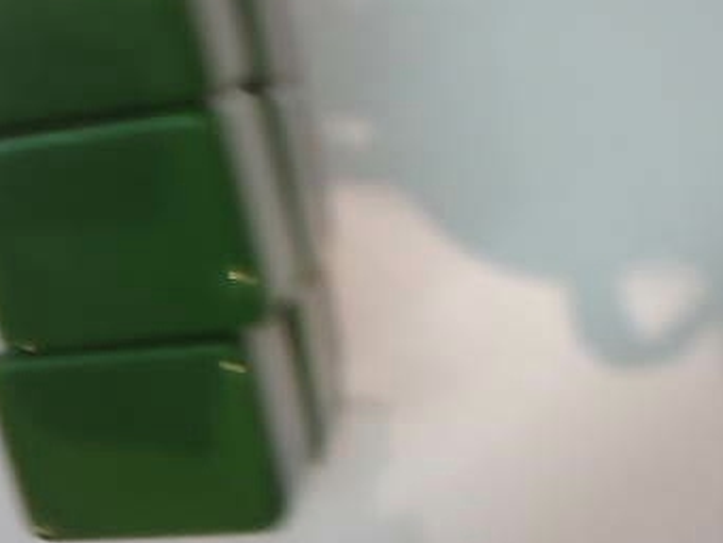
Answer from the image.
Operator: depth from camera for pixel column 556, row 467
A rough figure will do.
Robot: 0.19 metres
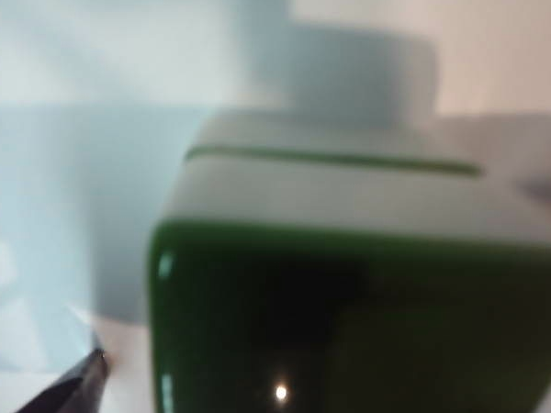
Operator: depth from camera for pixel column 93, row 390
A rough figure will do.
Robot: 0.09 metres
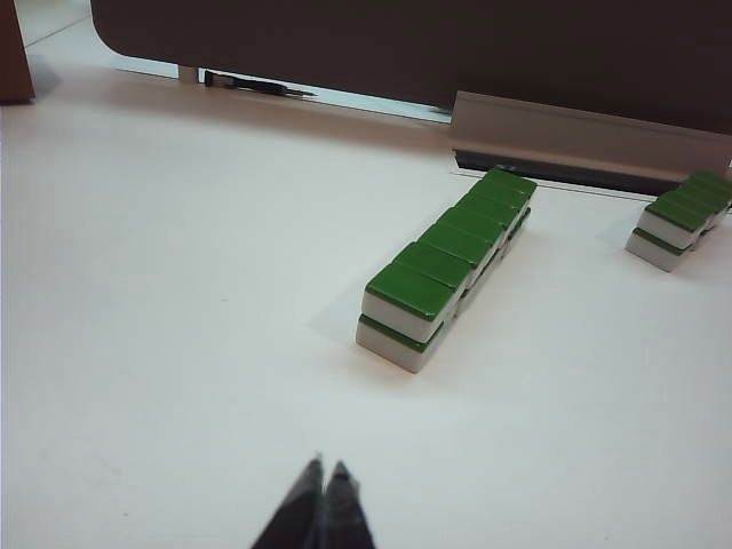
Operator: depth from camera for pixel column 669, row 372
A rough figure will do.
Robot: 0.35 metres
